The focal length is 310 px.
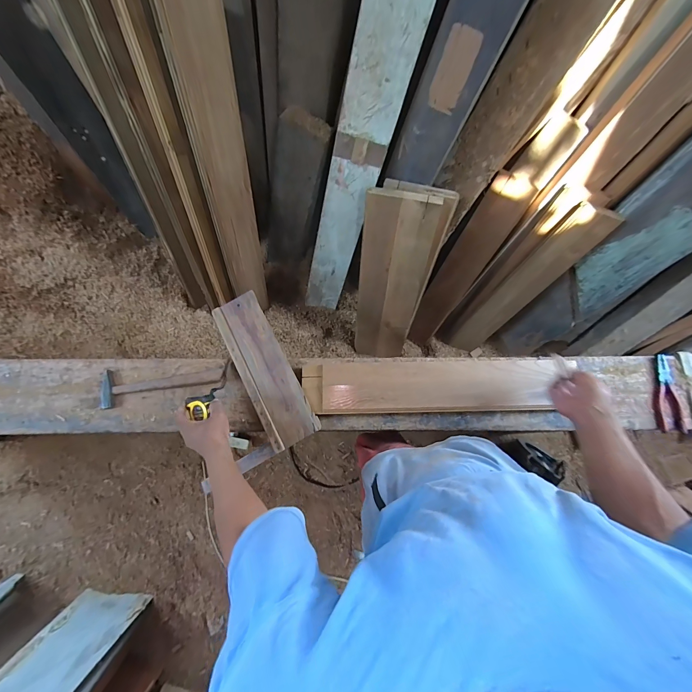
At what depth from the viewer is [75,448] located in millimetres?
1340

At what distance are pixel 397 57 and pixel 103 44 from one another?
1.776ft

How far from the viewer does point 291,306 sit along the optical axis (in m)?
1.271

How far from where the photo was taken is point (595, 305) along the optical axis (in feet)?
3.429

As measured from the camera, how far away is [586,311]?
1.079 meters

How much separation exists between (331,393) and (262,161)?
31.20 inches

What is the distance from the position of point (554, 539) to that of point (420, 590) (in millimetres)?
145

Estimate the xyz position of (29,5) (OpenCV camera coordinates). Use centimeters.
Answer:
(-66.1, -71.1, 65.1)

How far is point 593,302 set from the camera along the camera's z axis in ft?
3.383

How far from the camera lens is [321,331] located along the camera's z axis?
1.281m

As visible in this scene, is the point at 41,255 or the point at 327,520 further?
the point at 327,520

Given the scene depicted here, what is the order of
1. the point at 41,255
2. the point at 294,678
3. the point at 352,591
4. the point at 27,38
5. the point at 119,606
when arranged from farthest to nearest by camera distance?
the point at 119,606 > the point at 41,255 > the point at 27,38 > the point at 352,591 > the point at 294,678

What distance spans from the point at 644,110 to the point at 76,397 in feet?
4.632

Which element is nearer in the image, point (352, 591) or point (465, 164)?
point (352, 591)

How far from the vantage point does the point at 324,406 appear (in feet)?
2.445

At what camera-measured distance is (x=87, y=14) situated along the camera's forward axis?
53.6cm

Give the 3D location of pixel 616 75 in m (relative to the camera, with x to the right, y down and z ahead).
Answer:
(0.558, -0.559, 0.643)

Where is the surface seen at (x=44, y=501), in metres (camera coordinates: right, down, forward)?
(-1.291, 0.668, 1.335)

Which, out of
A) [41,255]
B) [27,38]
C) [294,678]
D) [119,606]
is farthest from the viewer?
[119,606]

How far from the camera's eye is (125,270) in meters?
1.086

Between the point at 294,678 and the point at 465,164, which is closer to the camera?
the point at 294,678

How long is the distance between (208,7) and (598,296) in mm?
1220

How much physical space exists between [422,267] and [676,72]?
58.4 centimetres
